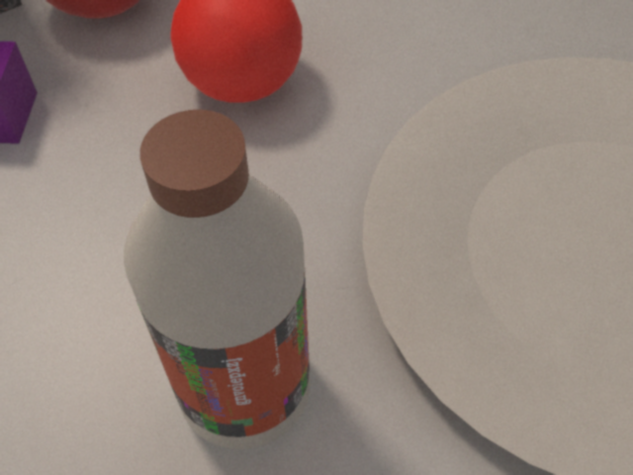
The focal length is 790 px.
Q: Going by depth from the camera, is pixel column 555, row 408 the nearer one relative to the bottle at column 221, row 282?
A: No
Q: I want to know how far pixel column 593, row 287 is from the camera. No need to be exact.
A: 38 centimeters
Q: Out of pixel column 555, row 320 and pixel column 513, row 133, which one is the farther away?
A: Pixel column 513, row 133
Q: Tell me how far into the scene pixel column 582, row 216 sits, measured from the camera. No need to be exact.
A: 41 centimeters
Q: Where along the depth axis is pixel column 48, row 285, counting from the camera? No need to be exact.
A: 39 centimeters
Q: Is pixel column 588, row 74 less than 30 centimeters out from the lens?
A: No
